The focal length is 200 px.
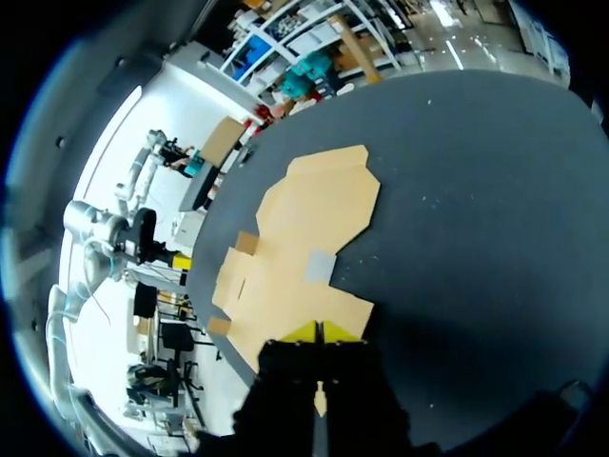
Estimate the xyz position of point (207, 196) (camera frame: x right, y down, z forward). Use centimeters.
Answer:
(-81.6, -35.3, 127.3)

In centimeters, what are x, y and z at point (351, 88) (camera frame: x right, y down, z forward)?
(38.8, -185.9, 180.8)

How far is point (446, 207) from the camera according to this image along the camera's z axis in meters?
0.177

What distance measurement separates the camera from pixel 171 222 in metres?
2.486

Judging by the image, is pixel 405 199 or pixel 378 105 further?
pixel 378 105

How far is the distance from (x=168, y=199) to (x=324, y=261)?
3261 millimetres

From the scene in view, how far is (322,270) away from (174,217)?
3.251 meters

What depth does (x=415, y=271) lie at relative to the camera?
0.180 m

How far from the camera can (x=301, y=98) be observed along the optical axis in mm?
2113

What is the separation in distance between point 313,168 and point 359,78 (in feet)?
8.369

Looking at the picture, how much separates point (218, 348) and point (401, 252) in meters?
0.424

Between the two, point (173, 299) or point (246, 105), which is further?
point (246, 105)

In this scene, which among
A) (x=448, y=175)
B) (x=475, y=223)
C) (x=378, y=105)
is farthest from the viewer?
(x=378, y=105)

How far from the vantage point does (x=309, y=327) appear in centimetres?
9.5

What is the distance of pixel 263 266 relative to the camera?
34.1cm

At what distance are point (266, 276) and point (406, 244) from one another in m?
0.229

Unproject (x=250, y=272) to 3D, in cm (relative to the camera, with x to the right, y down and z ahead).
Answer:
(-13.0, 5.4, 36.2)

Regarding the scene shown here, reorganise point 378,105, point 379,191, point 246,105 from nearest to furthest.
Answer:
point 379,191
point 378,105
point 246,105

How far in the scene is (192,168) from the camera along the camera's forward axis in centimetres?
176.6

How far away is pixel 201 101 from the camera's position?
2253 mm

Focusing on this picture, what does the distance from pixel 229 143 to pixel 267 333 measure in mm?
1294

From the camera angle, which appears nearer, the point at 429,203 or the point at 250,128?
the point at 429,203

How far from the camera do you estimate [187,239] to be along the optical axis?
7.820ft
